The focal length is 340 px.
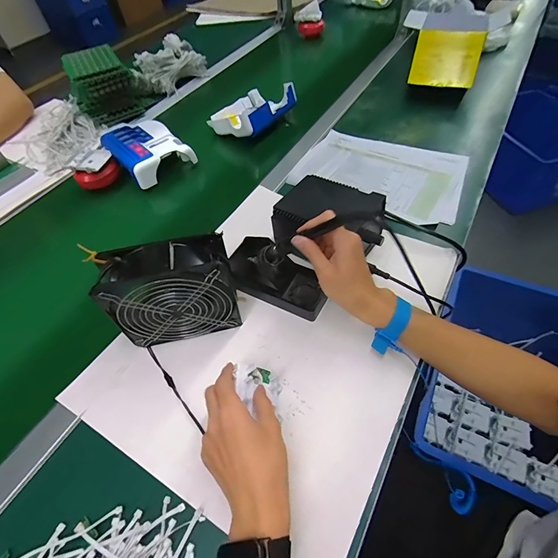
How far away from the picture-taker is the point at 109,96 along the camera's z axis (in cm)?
86.8

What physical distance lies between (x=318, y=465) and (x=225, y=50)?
141.6 centimetres

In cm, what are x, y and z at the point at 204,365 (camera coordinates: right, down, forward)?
(-10.0, 11.7, 45.5)

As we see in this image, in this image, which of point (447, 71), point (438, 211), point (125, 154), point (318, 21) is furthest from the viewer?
point (318, 21)

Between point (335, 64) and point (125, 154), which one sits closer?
point (125, 154)

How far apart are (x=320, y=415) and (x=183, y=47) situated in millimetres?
1114

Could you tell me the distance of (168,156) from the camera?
699mm

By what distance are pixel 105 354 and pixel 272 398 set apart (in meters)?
0.241

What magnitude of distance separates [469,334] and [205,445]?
32.8 centimetres

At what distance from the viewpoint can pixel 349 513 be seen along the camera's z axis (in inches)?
14.05

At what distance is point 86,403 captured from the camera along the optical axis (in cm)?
43.1

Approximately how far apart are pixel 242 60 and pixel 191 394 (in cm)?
122.0

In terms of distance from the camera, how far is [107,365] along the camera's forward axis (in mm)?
458

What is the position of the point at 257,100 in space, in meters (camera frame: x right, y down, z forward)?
(-0.054, -0.442, 0.836)

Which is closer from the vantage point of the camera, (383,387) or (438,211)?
(383,387)

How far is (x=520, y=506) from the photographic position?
1.532 feet

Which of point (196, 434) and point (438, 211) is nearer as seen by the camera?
point (196, 434)

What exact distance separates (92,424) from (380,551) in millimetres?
404

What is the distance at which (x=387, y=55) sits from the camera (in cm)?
102.1

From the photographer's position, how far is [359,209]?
20.37 inches

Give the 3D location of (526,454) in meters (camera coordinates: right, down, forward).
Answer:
(0.509, 0.360, 0.693)

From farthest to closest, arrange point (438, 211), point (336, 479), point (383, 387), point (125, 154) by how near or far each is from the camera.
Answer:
point (125, 154) → point (438, 211) → point (383, 387) → point (336, 479)

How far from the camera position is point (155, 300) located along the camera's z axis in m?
0.395
